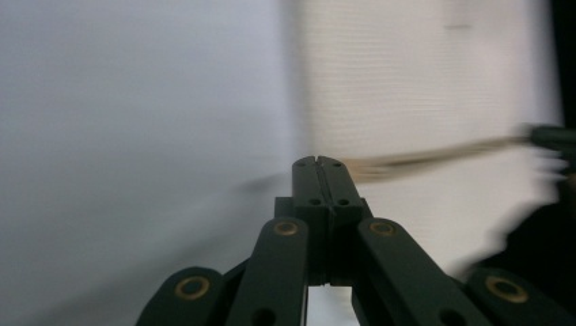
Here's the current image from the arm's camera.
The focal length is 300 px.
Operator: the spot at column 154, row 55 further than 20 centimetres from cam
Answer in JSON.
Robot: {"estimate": false}
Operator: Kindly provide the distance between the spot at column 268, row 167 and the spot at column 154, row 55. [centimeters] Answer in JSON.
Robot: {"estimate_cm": 6.7}
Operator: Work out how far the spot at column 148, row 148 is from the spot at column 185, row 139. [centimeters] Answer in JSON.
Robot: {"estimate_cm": 1.4}
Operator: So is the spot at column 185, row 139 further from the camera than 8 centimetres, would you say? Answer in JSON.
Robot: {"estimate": true}
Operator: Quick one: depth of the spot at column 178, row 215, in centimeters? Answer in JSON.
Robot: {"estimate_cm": 11.2}
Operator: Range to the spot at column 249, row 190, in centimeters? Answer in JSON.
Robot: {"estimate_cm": 13.4}
